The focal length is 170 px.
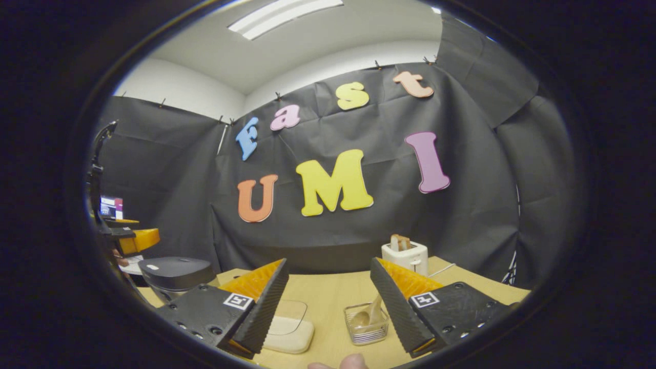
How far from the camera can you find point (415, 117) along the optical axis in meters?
0.645

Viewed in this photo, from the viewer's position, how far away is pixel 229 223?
3.234 ft

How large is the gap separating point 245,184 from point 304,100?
0.743 metres

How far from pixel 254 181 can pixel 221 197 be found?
36.3cm

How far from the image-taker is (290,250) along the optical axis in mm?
807

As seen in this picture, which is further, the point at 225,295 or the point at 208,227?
the point at 208,227

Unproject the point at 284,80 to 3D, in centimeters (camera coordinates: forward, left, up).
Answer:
(151.8, 50.7, 164.2)

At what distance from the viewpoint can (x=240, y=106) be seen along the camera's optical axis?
5.788 ft

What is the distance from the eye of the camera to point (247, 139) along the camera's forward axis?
1.104m

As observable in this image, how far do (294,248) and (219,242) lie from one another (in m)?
0.687

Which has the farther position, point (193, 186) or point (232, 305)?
point (193, 186)

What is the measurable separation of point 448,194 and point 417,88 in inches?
26.55

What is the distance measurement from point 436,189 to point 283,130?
0.929 meters

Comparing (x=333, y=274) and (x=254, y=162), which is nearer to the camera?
(x=333, y=274)

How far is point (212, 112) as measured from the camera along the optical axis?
137.5 centimetres

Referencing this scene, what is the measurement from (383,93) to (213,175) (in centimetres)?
139.5

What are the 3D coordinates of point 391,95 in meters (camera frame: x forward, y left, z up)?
(0.702, -0.354, 0.637)

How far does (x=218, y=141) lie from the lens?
1234 mm

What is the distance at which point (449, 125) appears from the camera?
56.9cm

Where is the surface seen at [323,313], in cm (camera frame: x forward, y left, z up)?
(38.2, 0.9, -37.8)

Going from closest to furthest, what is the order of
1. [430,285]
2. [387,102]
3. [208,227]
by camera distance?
[430,285] < [387,102] < [208,227]

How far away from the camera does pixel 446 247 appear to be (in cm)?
58.1

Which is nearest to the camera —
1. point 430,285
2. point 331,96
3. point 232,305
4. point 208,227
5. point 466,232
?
point 232,305
